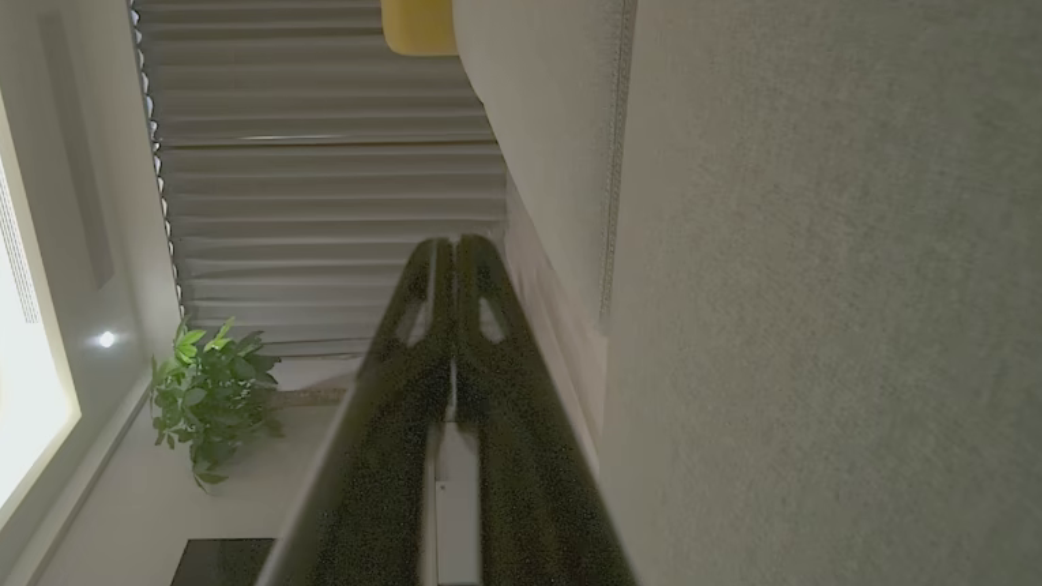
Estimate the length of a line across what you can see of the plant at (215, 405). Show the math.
Actual span ≈ 73.9 cm
Edges: (213, 337), (218, 482)
Apparent span = sqrt((218 - 213)^2 + (482 - 337)^2) = 145 px
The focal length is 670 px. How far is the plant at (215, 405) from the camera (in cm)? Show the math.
Depth = focal length * actual span / apparent span = 670 * 73.9 / 145 = 341.5 cm
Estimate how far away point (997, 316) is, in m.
0.139
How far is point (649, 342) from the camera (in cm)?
34.3
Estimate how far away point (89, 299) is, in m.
3.676
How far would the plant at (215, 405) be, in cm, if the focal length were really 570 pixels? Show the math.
Depth = focal length * actual span / apparent span = 570 * 73.9 / 145 = 290.5 cm
